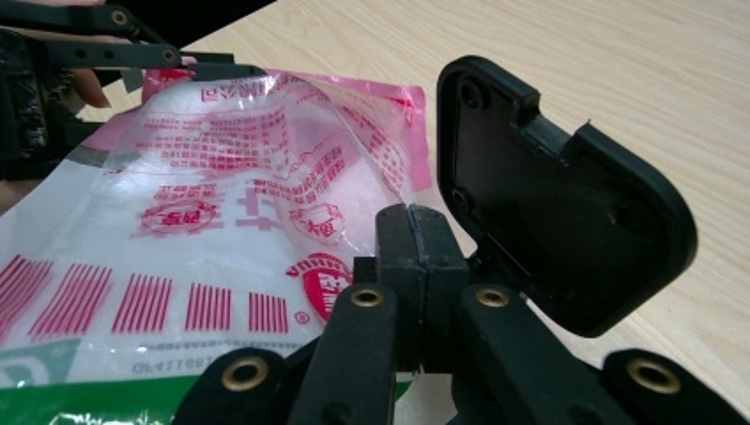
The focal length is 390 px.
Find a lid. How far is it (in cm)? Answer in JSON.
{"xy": [573, 216], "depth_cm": 9.3}
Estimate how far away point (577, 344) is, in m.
0.21
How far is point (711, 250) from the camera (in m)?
0.22
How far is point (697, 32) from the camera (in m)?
0.33
